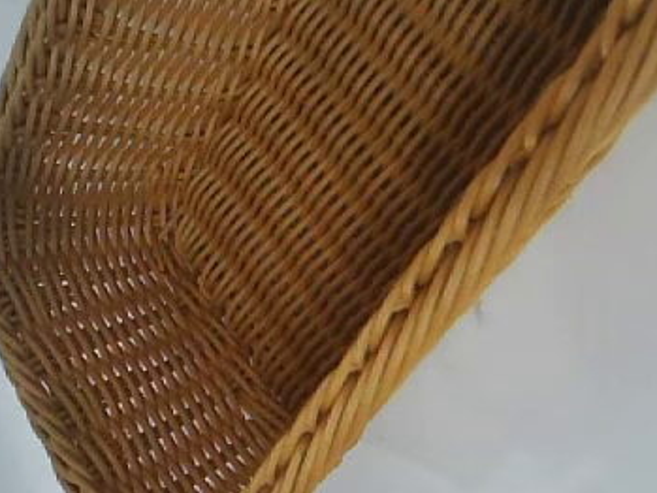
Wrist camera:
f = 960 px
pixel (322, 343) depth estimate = 0.348 m.
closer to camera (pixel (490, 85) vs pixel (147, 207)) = Pixel (490, 85).
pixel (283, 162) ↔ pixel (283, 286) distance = 0.046 m.
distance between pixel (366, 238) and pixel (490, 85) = 0.069 m.
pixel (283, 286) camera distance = 0.361 m.
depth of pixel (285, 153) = 0.357 m.
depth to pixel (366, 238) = 0.332 m.
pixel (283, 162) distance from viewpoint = 0.358 m.
